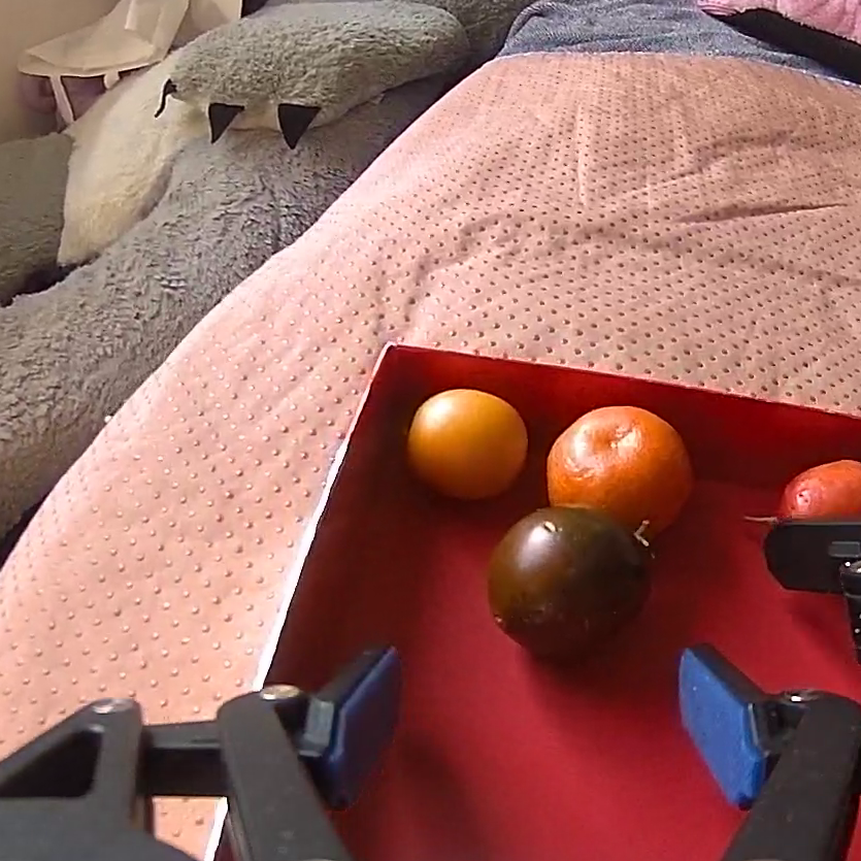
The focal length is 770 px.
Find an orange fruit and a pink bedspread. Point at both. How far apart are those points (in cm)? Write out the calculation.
Orange fruit: pixel (622, 465), depth ≈ 19.9 cm
Pink bedspread: pixel (748, 227), depth ≈ 34.7 cm
Offset in the image plane ≈ 14.0 cm
Depth offset = 34.7 - 19.9 = 14.8 cm
Total distance = sqrt(offset in the image plane^2 + depth offset^2) = sqrt(14.0^2 + 14.8^2) = 20.4 cm
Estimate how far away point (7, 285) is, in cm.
66.4
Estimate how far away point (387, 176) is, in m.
0.37
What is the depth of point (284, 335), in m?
0.28
